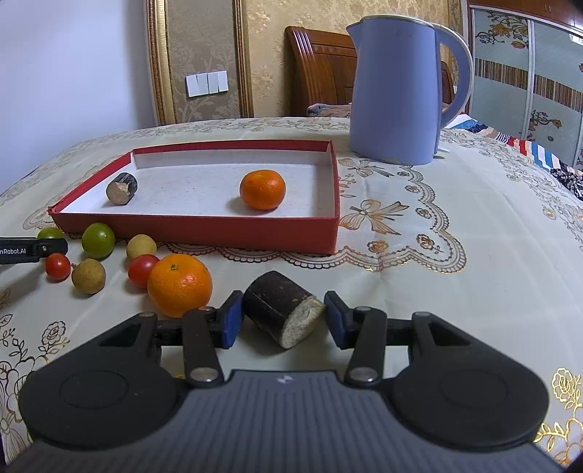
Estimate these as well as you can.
farther of the surface at (x=135, y=161) and the surface at (x=148, y=249)	The surface at (x=135, y=161)
farther of the surface at (x=192, y=301) and the surface at (x=273, y=116)	The surface at (x=273, y=116)
farther of the surface at (x=434, y=20) and the surface at (x=341, y=103)	The surface at (x=434, y=20)
